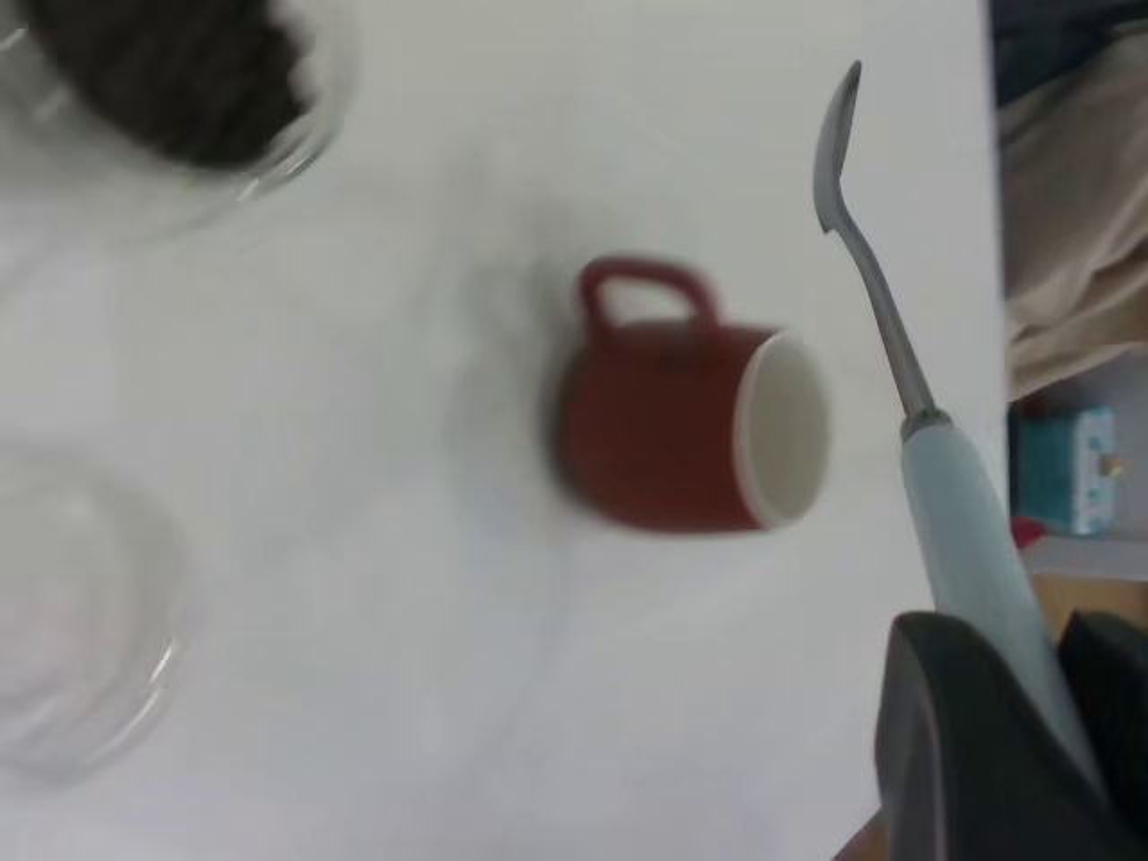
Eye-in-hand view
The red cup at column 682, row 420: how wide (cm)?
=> 11.2 centimeters
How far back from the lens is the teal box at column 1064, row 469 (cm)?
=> 163.6 centimeters
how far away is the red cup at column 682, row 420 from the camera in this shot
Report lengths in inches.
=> 16.1 inches
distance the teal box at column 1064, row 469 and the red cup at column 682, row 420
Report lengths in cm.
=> 139.8 centimeters
